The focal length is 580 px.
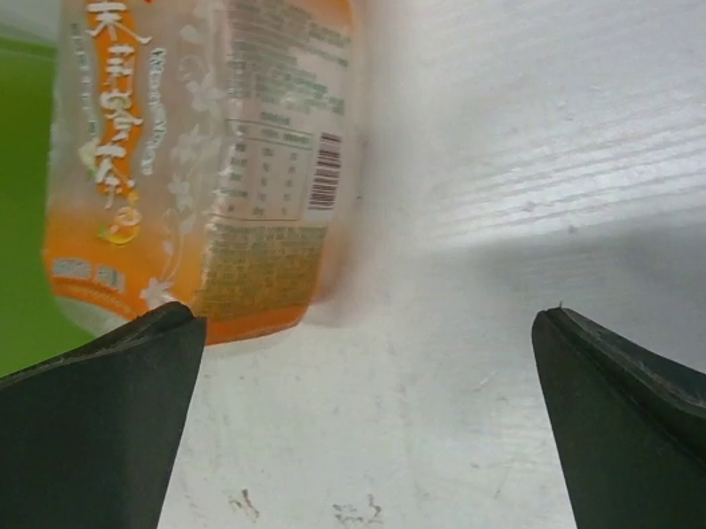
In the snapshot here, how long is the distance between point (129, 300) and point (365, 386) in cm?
9.4

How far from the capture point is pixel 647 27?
0.152 metres

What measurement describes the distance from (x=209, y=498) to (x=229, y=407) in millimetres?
57

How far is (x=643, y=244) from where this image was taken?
0.160 metres

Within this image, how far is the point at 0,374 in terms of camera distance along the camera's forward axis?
309 millimetres

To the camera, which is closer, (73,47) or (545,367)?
(545,367)

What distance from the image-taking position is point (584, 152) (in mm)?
167

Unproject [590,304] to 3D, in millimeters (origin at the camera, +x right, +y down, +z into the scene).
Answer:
(71, 12, 172)

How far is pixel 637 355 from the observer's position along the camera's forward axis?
0.105m

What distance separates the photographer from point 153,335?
121 millimetres

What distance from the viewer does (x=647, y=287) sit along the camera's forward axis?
161 mm

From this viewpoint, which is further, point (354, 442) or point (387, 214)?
point (354, 442)

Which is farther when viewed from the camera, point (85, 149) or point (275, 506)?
point (275, 506)

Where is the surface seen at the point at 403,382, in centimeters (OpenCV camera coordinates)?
(1.9, 4.4, 21.9)

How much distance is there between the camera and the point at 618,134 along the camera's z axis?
6.31 inches

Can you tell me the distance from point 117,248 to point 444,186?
111 millimetres

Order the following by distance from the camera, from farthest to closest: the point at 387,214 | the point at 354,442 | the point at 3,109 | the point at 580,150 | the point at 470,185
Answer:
the point at 3,109
the point at 354,442
the point at 387,214
the point at 470,185
the point at 580,150

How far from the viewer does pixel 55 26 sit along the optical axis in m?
0.345

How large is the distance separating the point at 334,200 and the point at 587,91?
10.1 cm

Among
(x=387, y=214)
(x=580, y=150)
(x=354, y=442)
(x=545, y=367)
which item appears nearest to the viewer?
(x=545, y=367)

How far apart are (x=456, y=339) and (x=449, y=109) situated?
79mm

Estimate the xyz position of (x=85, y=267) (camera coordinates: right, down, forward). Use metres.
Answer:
(-0.091, 0.001, 0.202)

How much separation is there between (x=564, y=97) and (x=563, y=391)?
88mm
